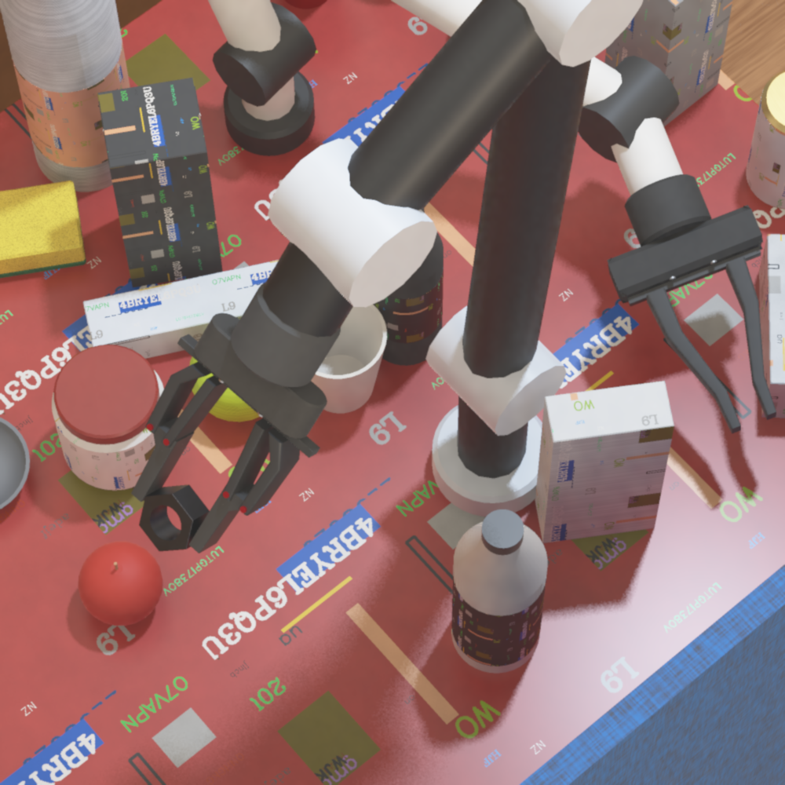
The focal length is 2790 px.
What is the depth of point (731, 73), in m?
3.296
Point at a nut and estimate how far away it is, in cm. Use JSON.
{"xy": [161, 523], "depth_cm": 185.0}
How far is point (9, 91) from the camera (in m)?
2.777
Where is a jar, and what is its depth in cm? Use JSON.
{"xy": [106, 414], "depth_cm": 214.0}
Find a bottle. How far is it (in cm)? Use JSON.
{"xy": [498, 593], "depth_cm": 201.5}
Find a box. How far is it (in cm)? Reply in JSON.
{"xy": [603, 461], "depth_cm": 206.8}
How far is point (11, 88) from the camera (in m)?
2.774
